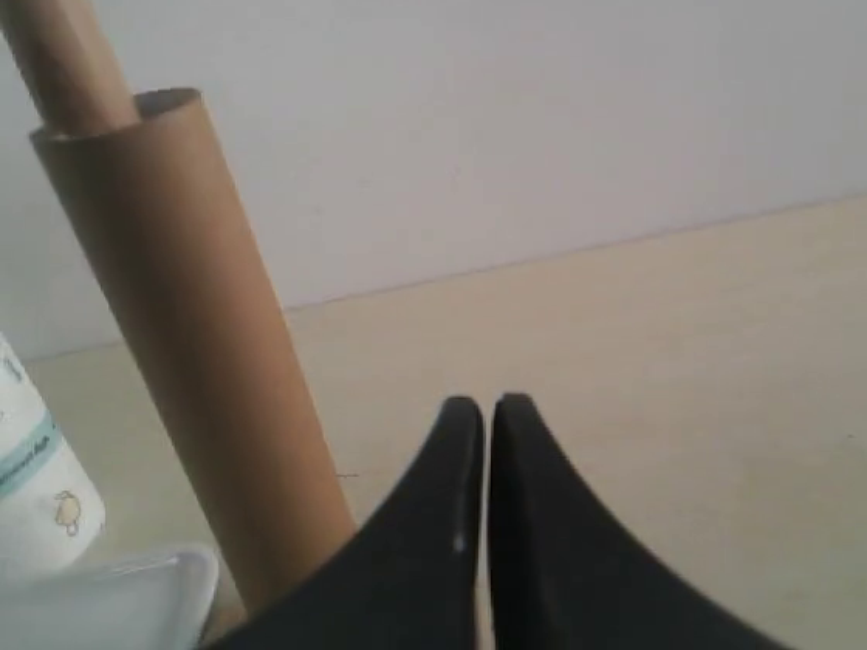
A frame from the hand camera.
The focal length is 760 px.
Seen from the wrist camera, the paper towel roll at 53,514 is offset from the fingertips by 9.7 inches to the left.
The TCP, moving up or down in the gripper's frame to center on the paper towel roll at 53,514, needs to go 8.8 inches down.
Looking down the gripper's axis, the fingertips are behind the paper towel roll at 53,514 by 10.2 inches.
